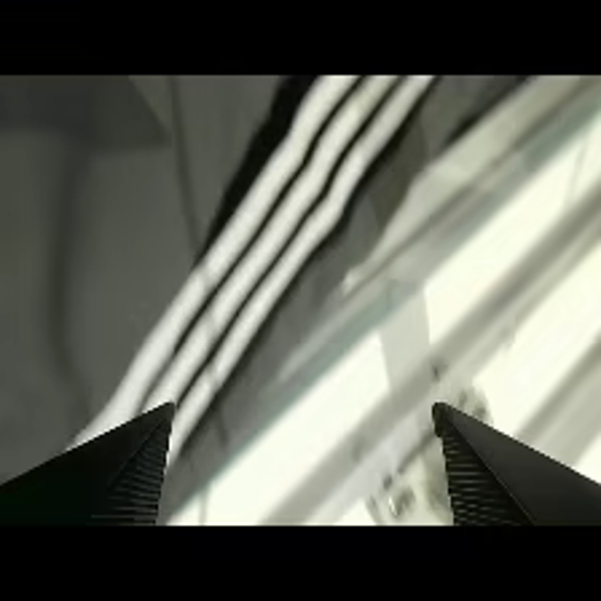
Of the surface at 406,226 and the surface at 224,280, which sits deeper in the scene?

The surface at 406,226 is the more distant one.

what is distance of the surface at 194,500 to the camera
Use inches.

I'd estimate 11.7 inches.

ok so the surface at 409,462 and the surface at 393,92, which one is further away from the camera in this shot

The surface at 409,462 is the farther one.

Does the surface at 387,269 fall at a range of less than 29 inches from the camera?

yes

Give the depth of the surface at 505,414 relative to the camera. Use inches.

About 16.7 inches.

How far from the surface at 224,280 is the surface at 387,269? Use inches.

I'd say 3.6 inches.

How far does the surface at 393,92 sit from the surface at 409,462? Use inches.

That's roughly 8.3 inches.

